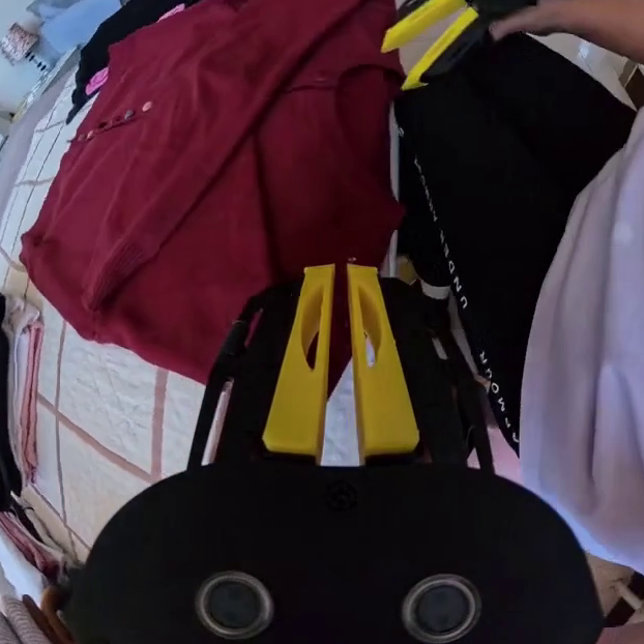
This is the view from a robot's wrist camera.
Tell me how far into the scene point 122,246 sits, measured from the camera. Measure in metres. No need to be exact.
Estimated at 0.22 m.

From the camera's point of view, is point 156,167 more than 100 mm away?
yes

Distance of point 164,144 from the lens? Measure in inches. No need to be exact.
Depth: 9 in.

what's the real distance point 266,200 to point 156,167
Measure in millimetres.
Close to 135 mm.

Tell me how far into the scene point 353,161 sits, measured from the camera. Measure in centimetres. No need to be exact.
Depth: 22 cm.

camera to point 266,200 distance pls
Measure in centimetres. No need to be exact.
The camera is 23 cm from point 266,200.

